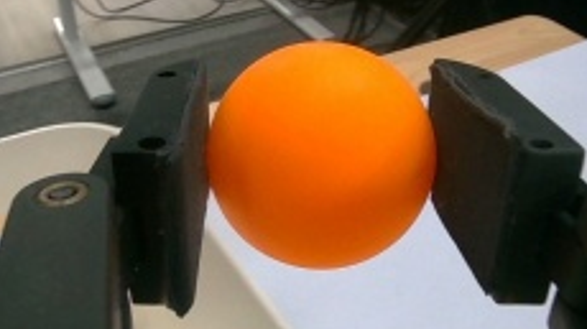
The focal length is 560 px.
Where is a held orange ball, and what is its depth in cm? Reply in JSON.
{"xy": [320, 154], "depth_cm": 10.1}
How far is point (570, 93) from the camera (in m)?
0.548
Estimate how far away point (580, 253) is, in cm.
7.8
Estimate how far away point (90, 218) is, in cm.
7.2
